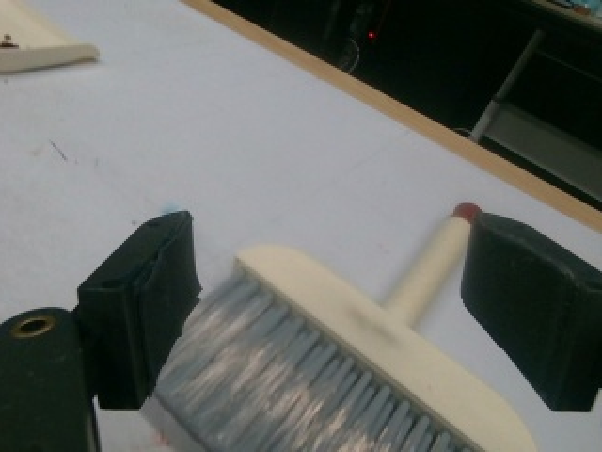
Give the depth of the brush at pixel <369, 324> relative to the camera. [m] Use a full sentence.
In this image, the depth of the brush at pixel <369, 324> is roughly 0.192m.
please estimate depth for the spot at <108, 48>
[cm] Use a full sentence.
Seen from the camera, the spot at <108, 48> lies at a depth of 38.3cm.
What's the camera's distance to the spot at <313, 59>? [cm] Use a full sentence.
From the viewpoint of this photo, the spot at <313, 59> is 54.6cm away.
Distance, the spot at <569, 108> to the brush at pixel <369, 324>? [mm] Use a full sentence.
The 3D distance between the spot at <569, 108> and the brush at pixel <369, 324> comes to 1573mm.
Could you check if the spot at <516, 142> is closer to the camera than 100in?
Yes.
